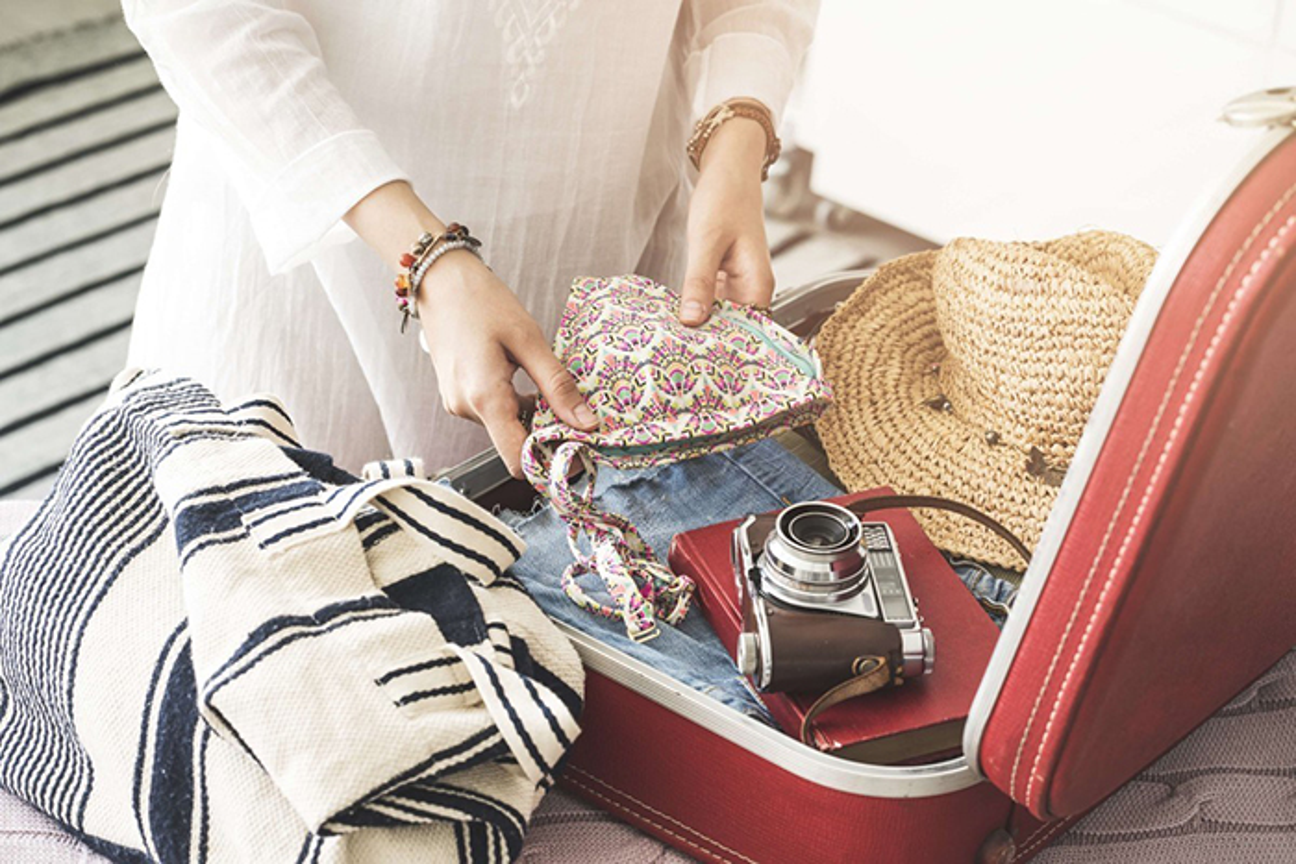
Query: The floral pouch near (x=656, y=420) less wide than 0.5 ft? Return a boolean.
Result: false
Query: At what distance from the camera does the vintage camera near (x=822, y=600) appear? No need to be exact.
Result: 4 ft
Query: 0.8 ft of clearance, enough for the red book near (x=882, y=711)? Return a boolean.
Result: true
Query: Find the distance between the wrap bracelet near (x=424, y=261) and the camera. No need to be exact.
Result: 4 ft
